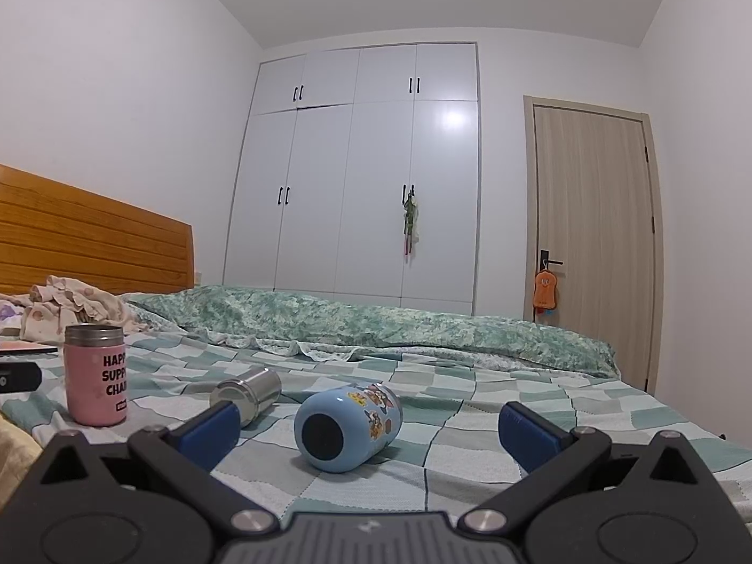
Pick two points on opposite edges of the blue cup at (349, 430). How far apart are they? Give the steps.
Physical size ≈ 7.6 cm
Edge pixels: (339, 387), (358, 466)
Apparent size = √((358 - 339)² + (466 - 387)²) = 81 px
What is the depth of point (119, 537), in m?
0.045
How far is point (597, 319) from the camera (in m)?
2.067
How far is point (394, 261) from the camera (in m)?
2.373
